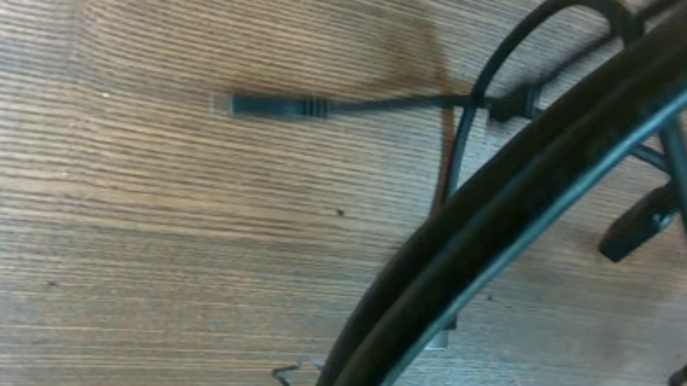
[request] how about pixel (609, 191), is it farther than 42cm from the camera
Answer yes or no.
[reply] no
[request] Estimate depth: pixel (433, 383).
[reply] 30.0cm
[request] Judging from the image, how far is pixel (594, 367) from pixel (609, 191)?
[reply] 11.6cm
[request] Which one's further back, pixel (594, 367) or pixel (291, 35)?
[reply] pixel (594, 367)
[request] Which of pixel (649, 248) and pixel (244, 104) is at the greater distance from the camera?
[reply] pixel (649, 248)
